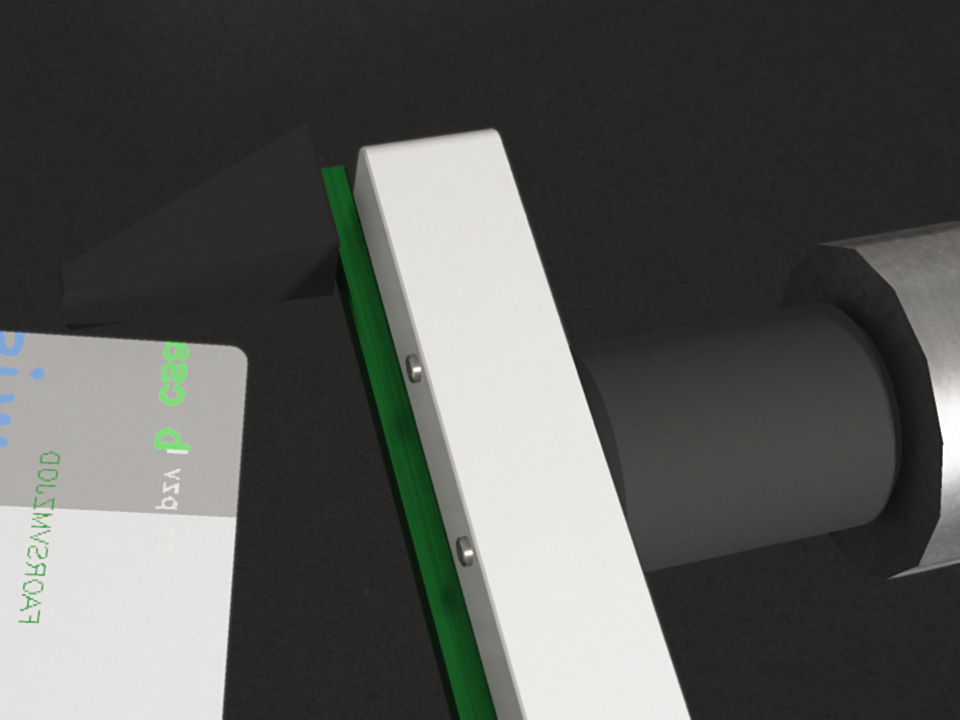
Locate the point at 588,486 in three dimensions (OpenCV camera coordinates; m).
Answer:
(0.018, 0.021, 0.265)

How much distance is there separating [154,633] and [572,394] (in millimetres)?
80

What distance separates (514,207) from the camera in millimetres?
288

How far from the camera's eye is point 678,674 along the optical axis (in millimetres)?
1241

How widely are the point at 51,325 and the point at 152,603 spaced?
1.179m

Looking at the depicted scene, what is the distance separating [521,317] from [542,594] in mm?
50

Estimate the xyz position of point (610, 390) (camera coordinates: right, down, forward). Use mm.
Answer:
(22, 5, 275)

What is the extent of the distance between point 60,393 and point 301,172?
60 millimetres

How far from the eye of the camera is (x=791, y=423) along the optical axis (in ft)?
0.911

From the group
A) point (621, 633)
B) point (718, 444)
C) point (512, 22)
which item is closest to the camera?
point (621, 633)

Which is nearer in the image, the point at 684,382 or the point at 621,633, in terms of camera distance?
the point at 621,633

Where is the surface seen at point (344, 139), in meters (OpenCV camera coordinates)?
(-0.126, -0.205, 1.499)

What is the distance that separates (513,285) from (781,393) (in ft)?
0.164

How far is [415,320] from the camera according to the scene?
0.900 feet

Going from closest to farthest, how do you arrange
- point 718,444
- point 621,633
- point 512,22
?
point 621,633, point 718,444, point 512,22

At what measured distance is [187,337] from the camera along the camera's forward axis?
4.572ft

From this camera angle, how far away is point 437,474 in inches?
10.84

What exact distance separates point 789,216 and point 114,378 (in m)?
1.226

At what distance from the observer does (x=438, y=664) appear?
27.2 centimetres

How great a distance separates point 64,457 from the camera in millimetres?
276

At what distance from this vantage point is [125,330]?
4.585ft

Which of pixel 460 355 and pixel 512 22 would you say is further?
pixel 512 22
